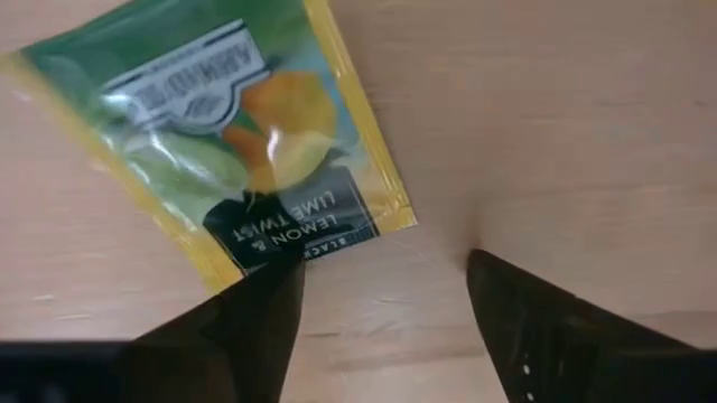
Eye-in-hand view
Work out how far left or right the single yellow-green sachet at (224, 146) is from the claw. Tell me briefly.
It comes to 4.4 cm left.
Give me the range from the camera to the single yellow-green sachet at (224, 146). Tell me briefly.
Looks like 9.1 cm.
